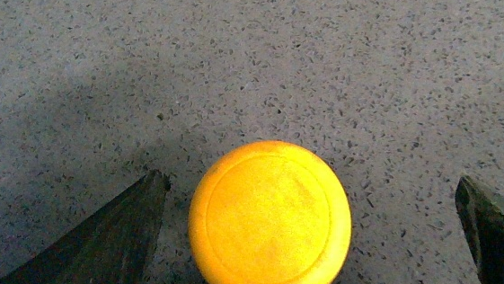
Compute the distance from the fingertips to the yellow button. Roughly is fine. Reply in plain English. Close to 1 inch.
